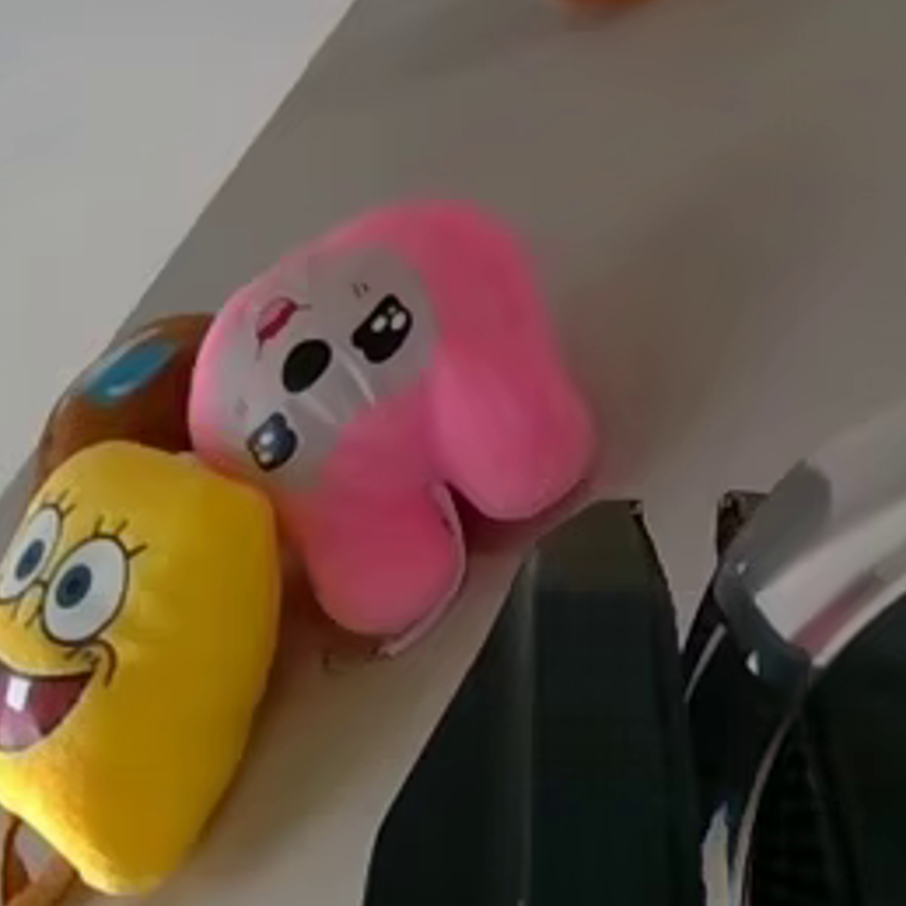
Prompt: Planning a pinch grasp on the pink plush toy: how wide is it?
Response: Around 7.1 cm across.

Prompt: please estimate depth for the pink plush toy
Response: Close to 29.0 cm.

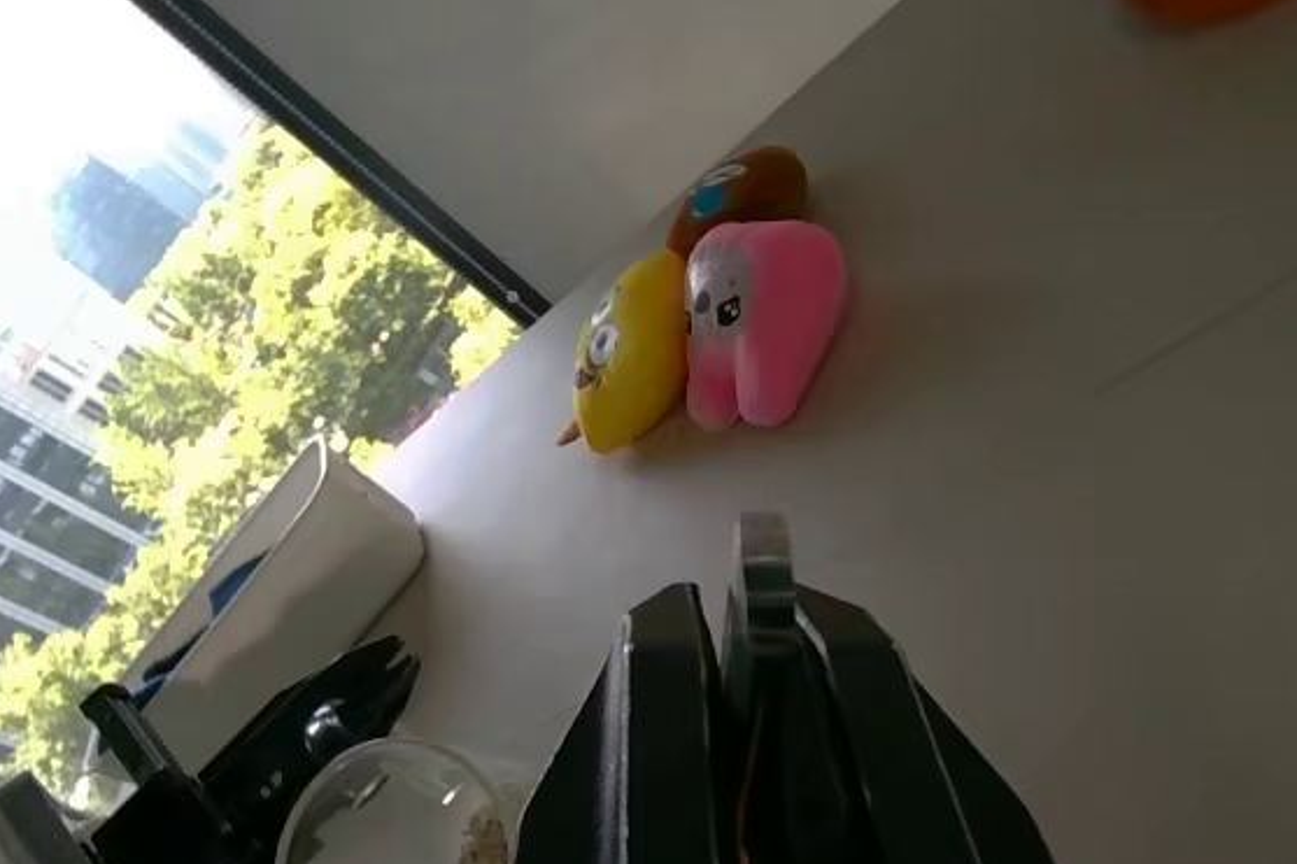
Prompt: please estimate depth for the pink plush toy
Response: Close to 38.8 cm.

